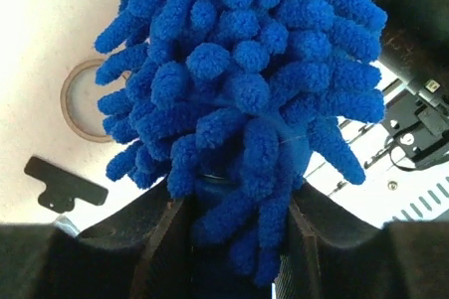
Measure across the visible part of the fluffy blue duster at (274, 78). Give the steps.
Actual size ≈ 8.9 cm
Edges: (98, 78), (378, 78)
Size in the image = 378 - 98 = 280 px
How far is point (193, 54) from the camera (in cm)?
10.2
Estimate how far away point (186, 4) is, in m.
0.10
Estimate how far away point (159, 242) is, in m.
0.07
